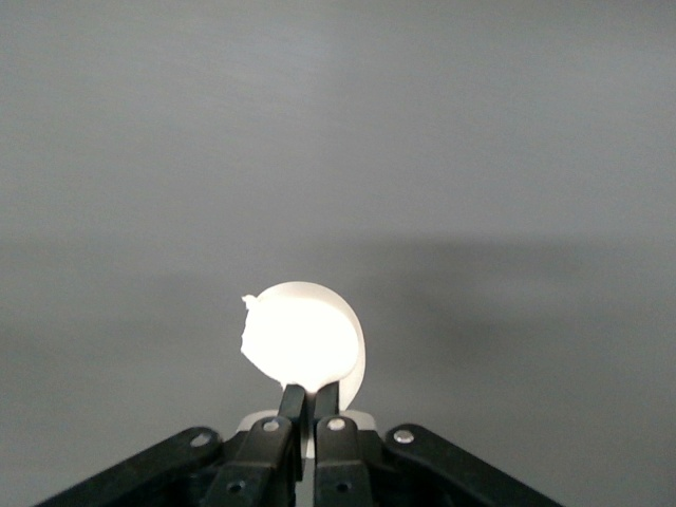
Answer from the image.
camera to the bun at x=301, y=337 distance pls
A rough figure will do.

0.16 m.

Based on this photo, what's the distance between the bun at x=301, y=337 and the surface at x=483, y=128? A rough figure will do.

0.22 m.

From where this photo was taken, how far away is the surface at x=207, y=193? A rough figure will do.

0.31 m.

